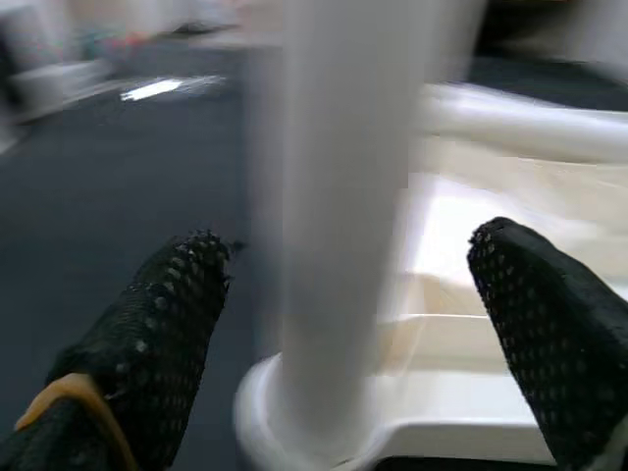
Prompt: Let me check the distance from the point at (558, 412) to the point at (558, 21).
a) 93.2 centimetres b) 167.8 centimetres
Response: a) 93.2 centimetres

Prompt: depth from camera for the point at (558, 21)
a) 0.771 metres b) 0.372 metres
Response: a) 0.771 metres

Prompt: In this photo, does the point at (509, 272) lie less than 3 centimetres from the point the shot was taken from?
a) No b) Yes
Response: a) No

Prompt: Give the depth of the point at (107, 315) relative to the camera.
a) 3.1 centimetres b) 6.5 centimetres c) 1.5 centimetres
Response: b) 6.5 centimetres

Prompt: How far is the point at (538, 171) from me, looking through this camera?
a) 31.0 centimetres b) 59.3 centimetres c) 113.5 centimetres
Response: a) 31.0 centimetres

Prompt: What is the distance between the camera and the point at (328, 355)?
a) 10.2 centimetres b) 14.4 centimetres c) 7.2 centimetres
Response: a) 10.2 centimetres

